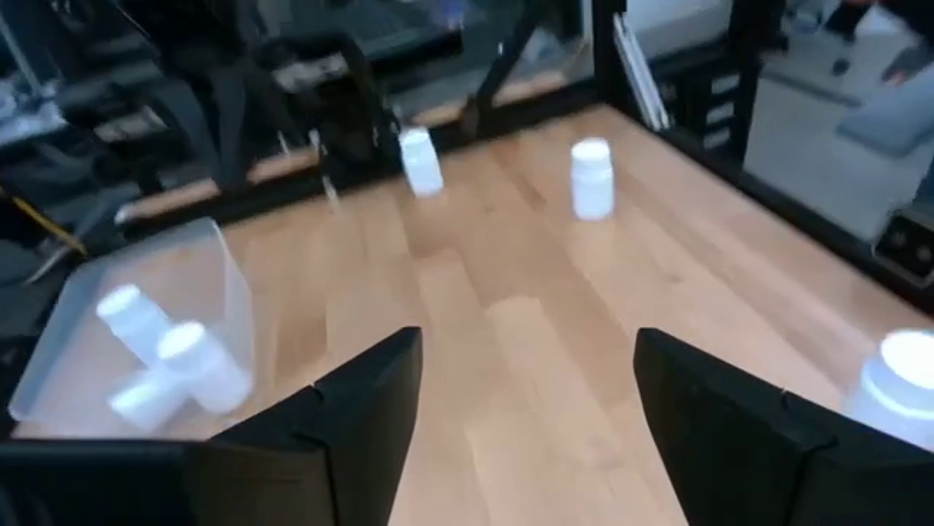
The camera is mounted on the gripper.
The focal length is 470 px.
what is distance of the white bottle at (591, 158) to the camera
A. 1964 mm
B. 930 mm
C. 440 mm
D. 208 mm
C.
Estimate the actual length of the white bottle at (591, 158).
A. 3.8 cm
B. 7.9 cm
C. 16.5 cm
B.
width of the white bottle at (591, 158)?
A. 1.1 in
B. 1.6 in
B.
